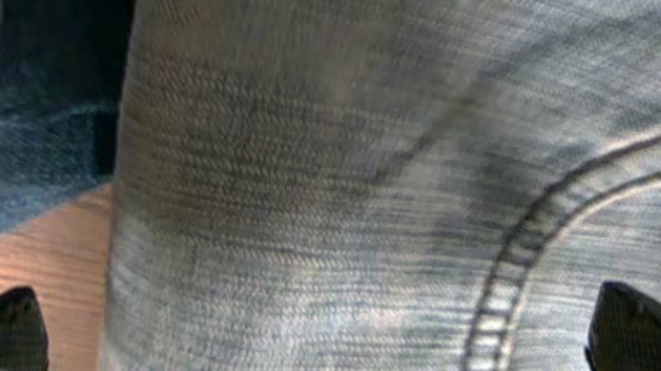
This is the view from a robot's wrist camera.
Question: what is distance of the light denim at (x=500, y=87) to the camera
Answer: 9.2 centimetres.

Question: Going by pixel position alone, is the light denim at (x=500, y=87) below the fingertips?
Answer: No.

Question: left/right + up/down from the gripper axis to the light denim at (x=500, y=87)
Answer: Right: 3.0 centimetres, up: 3.6 centimetres.

